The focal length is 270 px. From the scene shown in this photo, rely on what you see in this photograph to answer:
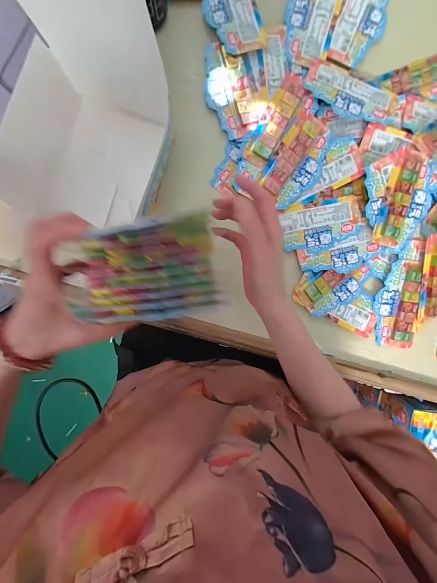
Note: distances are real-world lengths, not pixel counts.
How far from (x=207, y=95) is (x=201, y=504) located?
49.8cm

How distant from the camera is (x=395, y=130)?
0.41 meters

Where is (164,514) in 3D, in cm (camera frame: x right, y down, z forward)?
(-3.2, 13.5, 16.0)

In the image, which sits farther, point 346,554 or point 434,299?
point 434,299

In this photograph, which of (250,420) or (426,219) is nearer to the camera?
(250,420)

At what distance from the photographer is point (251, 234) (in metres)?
0.27

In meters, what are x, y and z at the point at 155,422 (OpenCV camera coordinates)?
(-0.058, 0.121, 0.244)

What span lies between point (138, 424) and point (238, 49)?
1.682ft

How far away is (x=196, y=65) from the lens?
411 mm

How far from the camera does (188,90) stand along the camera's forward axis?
16.35 inches

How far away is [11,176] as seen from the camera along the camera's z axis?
1.075 feet

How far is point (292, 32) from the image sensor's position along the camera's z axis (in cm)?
40.6

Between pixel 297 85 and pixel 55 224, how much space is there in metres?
0.39

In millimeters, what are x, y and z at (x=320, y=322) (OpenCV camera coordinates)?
(168, 51, 438)

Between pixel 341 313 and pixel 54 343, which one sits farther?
pixel 341 313

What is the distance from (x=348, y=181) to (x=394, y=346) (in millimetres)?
285

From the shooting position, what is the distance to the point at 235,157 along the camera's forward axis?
422 mm

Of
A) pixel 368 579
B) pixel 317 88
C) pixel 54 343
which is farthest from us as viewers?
pixel 317 88

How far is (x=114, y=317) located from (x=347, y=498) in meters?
0.24

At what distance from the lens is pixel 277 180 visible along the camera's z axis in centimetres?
40.2

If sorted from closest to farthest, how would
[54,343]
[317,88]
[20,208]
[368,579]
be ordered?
[368,579] < [54,343] < [20,208] < [317,88]

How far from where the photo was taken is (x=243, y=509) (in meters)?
0.16

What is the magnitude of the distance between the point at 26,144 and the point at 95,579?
42.6 cm
